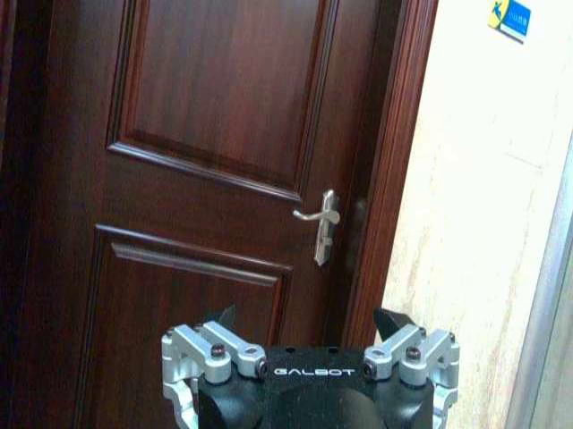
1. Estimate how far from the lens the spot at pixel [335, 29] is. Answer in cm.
70.9
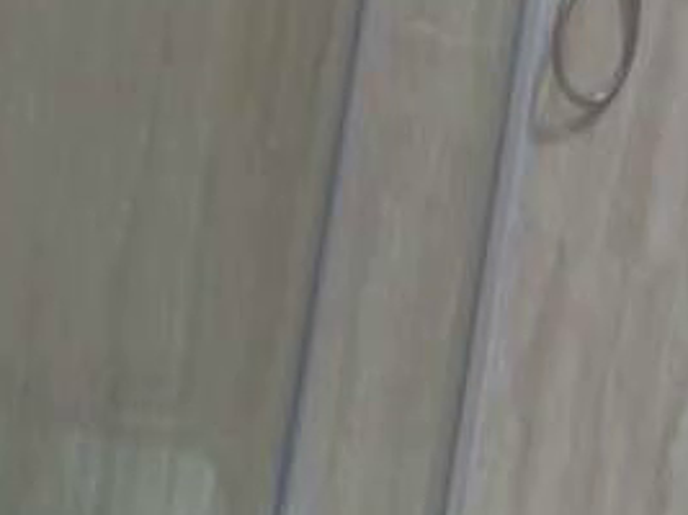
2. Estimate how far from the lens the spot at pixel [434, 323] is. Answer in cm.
49.8
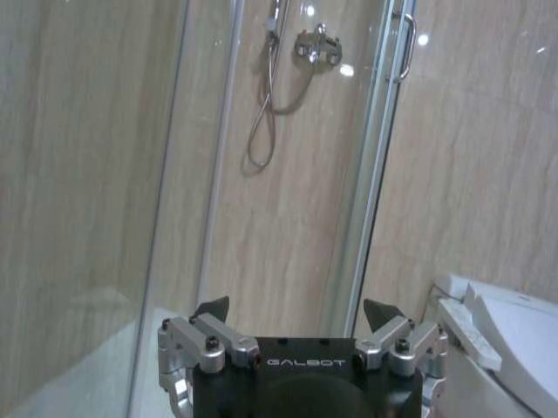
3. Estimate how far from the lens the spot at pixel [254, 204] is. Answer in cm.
131.3
